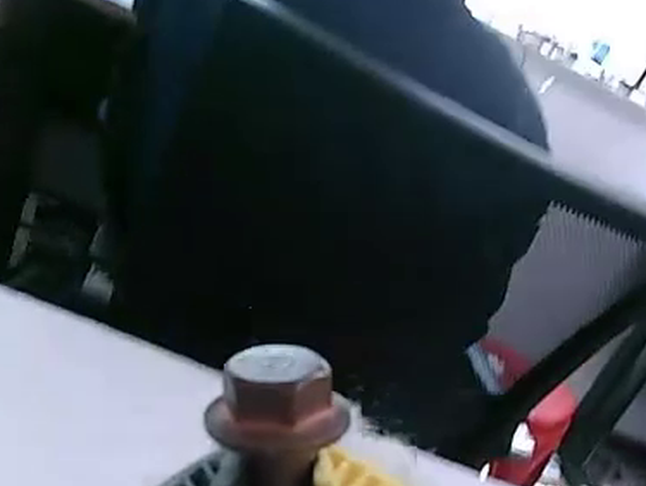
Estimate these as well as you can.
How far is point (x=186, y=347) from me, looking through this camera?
about 73.5 cm

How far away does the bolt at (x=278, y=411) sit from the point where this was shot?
about 11.3 cm

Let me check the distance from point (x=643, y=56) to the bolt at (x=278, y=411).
about 215.3 cm

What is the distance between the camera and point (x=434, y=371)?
about 71.8 cm

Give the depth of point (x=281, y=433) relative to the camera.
about 11.3 cm

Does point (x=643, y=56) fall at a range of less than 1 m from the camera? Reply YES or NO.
NO

